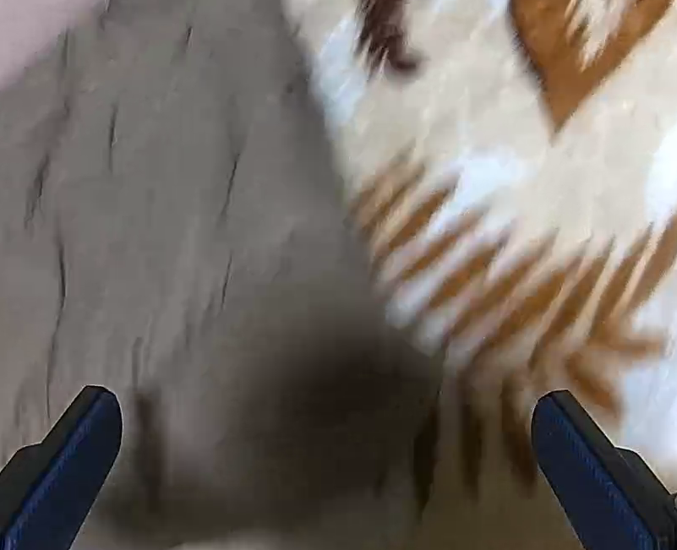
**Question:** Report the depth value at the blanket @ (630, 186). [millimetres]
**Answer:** 188mm

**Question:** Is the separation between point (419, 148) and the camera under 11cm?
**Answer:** no

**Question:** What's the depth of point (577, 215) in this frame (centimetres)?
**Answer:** 19.7cm

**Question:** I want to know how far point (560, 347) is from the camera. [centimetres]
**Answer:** 18.0cm

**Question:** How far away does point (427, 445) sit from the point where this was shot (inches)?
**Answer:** 7.5in

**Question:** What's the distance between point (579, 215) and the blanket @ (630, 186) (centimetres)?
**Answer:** 2.6cm

